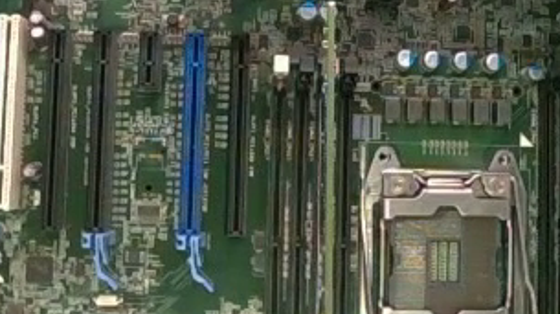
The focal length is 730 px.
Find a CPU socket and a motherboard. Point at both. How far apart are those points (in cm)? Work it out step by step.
CPU socket: at (445, 259), depth ≈ 32.9 cm
Motherboard: at (228, 162), depth ≈ 32.9 cm
Offset in the image plane ≈ 10.8 cm
Depth offset = 32.9 - 32.9 = 0.0 cm
Distance = √(offset in the image plane² + depth offset²) = √(10.8² + 0.0²) = 10.8 cm
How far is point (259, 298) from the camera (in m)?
0.326
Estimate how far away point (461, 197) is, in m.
0.328
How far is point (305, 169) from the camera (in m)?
0.330
